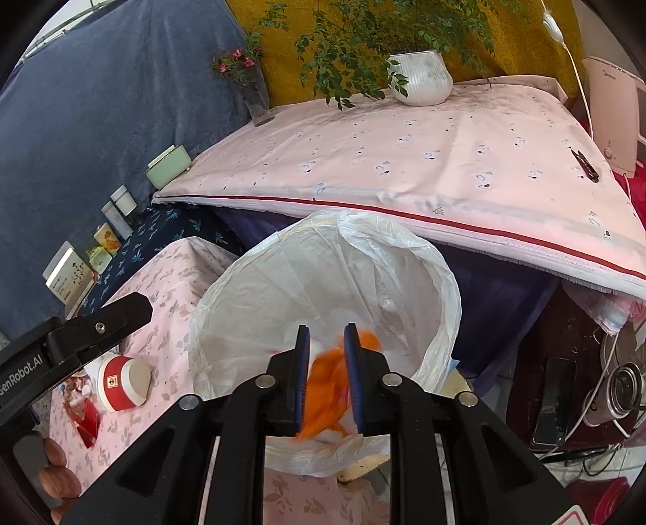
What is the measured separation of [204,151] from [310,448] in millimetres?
1148

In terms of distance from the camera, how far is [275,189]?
0.347 metres

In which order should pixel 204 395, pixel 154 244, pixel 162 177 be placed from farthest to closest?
pixel 162 177
pixel 154 244
pixel 204 395

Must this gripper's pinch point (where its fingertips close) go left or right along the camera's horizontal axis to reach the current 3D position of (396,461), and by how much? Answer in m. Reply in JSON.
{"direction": "right", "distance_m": 0.017}

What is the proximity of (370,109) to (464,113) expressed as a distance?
251 millimetres

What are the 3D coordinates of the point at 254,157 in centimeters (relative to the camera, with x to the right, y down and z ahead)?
(-17.3, -28.2, 55.6)

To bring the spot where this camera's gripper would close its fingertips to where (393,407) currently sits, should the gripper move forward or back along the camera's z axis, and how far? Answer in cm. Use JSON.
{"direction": "back", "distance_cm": 6.1}

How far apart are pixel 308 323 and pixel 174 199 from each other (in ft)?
2.039

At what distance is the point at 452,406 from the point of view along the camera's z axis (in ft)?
0.208

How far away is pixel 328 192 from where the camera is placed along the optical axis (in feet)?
0.944

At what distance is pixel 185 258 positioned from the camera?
402 mm

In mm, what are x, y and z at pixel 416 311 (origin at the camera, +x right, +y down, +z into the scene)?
(95, 41, 245)

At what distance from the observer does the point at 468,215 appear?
193 millimetres

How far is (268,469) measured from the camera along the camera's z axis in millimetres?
168

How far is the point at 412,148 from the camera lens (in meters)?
0.307

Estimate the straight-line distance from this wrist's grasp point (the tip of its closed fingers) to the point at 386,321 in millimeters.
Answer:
236

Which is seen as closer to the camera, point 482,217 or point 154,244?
point 482,217

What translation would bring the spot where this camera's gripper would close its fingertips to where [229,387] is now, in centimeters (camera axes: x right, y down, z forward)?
(-9.3, 7.5, 8.2)

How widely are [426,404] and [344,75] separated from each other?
61.1 cm

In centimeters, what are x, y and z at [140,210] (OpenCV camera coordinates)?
(-82.9, -27.5, 87.7)

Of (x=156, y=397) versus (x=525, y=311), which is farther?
(x=525, y=311)

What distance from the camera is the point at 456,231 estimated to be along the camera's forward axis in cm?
20.3

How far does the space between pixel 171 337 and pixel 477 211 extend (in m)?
0.357

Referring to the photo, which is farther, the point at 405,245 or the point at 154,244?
the point at 154,244

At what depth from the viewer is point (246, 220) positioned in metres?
0.790

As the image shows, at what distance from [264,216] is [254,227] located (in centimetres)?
9.9

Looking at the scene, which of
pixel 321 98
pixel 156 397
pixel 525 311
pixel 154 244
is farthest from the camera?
pixel 321 98
